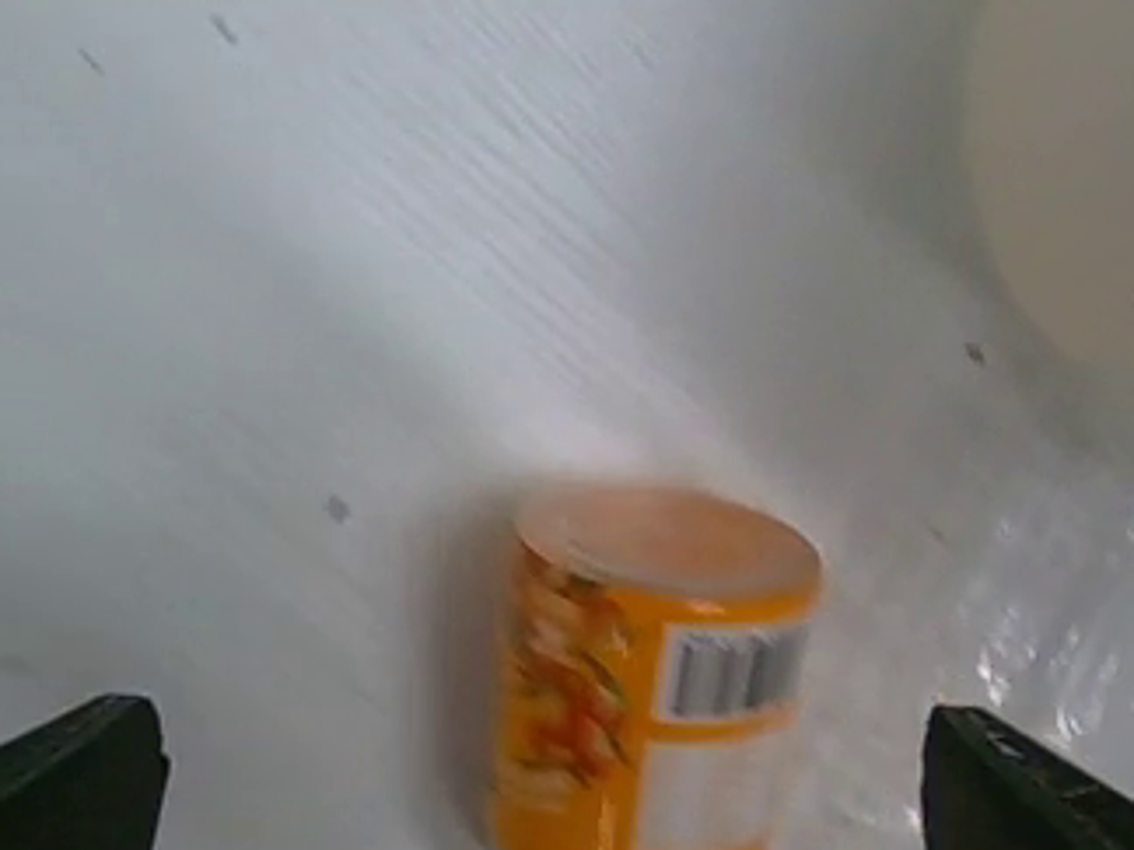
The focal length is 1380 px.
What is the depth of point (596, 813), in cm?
27.3
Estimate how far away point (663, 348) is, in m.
0.33
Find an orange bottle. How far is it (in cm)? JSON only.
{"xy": [659, 599], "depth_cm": 25.5}
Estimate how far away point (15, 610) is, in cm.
30.6
